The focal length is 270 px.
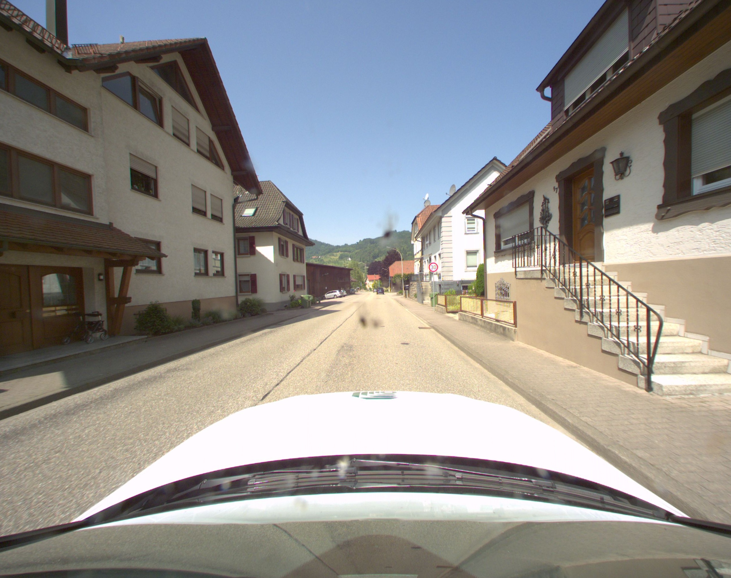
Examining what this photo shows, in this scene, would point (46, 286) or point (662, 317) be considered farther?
point (46, 286)

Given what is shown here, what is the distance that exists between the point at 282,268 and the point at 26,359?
17581 mm

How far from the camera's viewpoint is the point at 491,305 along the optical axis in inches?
328

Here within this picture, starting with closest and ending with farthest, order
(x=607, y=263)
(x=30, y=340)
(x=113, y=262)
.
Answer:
(x=607, y=263)
(x=30, y=340)
(x=113, y=262)

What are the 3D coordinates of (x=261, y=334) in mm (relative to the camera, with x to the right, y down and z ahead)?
(-4048, 1720, 10111)

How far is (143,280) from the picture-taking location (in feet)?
31.8

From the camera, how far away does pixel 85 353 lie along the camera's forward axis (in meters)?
6.55

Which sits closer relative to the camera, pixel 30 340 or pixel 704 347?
pixel 704 347

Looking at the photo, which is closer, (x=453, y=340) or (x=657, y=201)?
(x=657, y=201)

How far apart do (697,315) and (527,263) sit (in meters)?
4.57

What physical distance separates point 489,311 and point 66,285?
1253 cm

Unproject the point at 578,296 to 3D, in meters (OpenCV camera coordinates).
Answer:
(3.77, 0.15, 4.95)

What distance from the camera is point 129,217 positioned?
9.24 m

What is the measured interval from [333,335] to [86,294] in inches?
280

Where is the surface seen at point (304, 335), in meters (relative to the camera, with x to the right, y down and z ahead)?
(-2.24, 1.59, 9.19)

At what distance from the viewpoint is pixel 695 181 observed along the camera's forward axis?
13.3 feet

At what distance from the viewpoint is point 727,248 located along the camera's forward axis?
11.5ft

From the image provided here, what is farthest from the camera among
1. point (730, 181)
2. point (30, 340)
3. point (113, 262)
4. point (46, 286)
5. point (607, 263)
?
point (113, 262)

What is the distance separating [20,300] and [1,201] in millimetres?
2216

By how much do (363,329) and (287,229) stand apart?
48.6 feet

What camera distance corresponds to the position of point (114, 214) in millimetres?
8730

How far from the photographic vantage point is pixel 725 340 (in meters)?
3.54

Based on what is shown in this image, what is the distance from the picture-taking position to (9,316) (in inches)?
246
